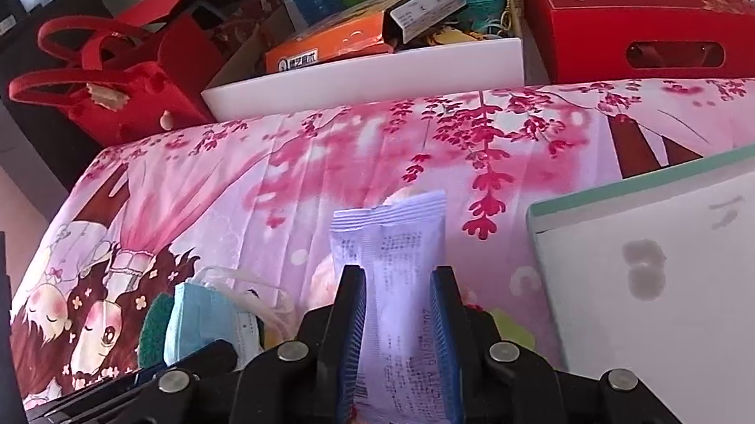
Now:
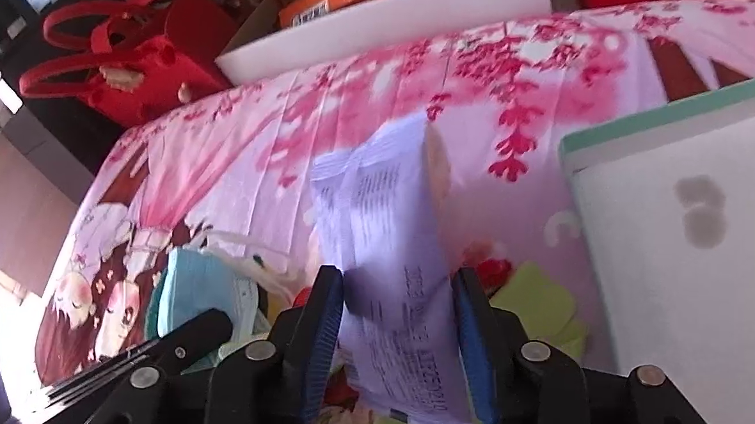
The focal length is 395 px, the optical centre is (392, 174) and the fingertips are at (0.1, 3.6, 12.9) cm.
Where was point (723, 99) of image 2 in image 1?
[673, 175]
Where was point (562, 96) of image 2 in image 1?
[530, 165]
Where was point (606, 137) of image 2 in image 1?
[568, 206]
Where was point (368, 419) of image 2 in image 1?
out of view
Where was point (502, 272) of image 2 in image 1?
[476, 309]
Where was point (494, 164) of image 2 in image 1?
[467, 222]
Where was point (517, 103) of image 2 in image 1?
[490, 170]
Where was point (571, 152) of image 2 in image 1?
[537, 217]
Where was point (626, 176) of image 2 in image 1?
[582, 238]
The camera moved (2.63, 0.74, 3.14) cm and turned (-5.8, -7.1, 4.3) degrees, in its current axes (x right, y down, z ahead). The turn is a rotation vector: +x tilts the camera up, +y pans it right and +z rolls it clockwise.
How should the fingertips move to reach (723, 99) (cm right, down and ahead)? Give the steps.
Same point in image 1: (673, 175)
Lens distortion: too large to triangulate
Depth by eye: about 16.3 cm
Right of the camera: about 19.0 cm
Down from the camera: about -4.3 cm
From the fingertips = (right, down, depth) - fingertips = (19.0, -4.3, 16.3) - (0.1, 3.6, 12.9) = (18.9, -7.9, 3.4) cm
If I closed now, would that point be between the fingertips? no
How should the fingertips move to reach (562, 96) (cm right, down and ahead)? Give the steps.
Same point in image 1: (530, 165)
Lens distortion: too large to triangulate
Depth by eye: about 24.4 cm
Right of the camera: about 11.4 cm
Down from the camera: about -5.2 cm
From the fingertips = (right, down, depth) - fingertips = (11.4, -5.2, 24.4) - (0.1, 3.6, 12.9) = (11.3, -8.8, 11.5) cm
If I closed now, would that point be between the fingertips? no
